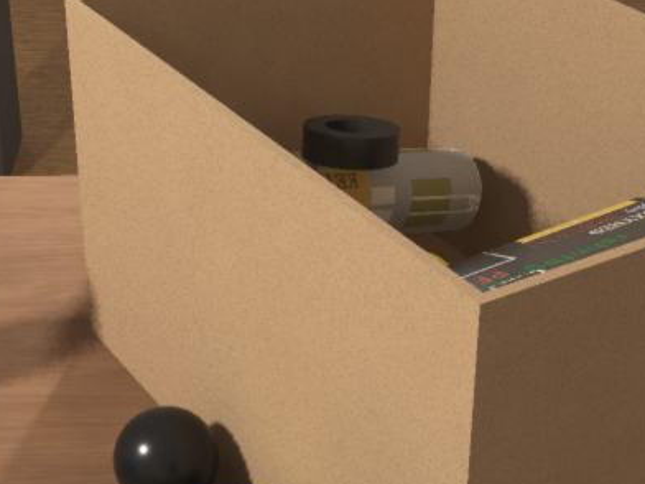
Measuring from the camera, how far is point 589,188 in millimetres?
891

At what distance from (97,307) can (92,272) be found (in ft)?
0.076

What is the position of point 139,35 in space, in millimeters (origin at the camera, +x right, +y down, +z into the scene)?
(-106, -120, 867)

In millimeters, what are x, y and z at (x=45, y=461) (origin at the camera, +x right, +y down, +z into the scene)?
(-154, 122, 828)

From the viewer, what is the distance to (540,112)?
91.2 centimetres

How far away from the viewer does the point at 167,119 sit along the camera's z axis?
0.759m

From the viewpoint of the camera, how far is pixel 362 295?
633 millimetres

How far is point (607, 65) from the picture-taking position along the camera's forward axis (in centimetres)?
84.9

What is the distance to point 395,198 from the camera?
0.909 m

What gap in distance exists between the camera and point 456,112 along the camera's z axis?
3.241ft

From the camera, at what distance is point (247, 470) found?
78.8 cm
